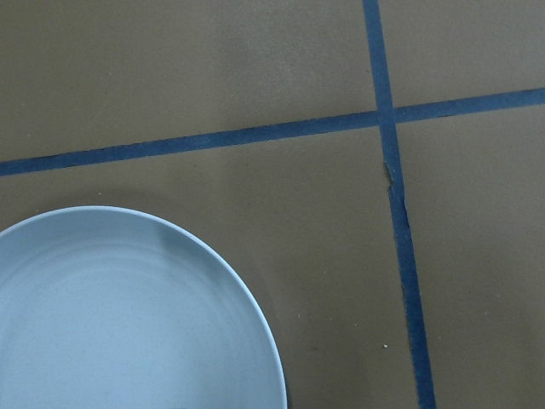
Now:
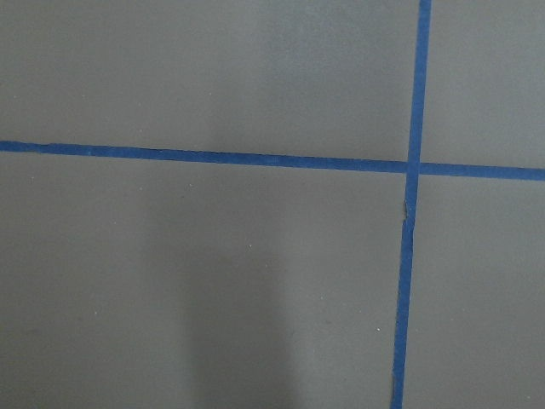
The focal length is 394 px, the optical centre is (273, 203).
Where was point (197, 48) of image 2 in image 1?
[86, 23]
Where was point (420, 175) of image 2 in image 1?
[397, 125]
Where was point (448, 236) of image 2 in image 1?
[452, 197]
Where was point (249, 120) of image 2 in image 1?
[164, 97]
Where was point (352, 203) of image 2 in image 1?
[316, 177]
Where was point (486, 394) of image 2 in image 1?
out of view
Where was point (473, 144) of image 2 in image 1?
[458, 72]
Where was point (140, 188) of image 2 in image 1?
[35, 211]
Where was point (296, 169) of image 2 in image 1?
[234, 148]
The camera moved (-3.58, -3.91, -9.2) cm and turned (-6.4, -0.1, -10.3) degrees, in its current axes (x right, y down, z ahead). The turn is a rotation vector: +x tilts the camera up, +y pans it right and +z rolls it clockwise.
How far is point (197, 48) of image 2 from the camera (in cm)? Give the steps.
Match in image 1: (86, 23)
Lens distortion: small
Without the rotation = (86, 23) rotated by (6.4, 0.1, 10.3) degrees = (116, -66)
Parallax in y = -66 − 48 = -114 px
Pixels from centre = -66 − 203 = -269 px
Depth = (focal length × move down − pixels from centre × move ahead) ÷ parallax = (394 × (-3.91) − (-269) × (-9.2)) ÷ (-114) = (-1540.54 − 2474.8) ÷ (-114) = -4015.34 ÷ (-114) = 35.2 cm
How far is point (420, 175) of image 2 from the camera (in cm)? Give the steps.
Match in image 1: (397, 125)
Lens distortion: small
Without the rotation = (397, 125) rotated by (6.4, 0.1, 10.3) degrees = (417, 103)
Parallax in y = 103 − 175 = -72 px
Pixels from centre = 103 − 203 = -100 px
Depth = (focal length × move down − pixels from centre × move ahead) ÷ parallax = (394 × (-3.91) − (-100) × (-9.2)) ÷ (-72) = (-1540.54 − 920) ÷ (-72) = -2460.54 ÷ (-72) = 34.2 cm
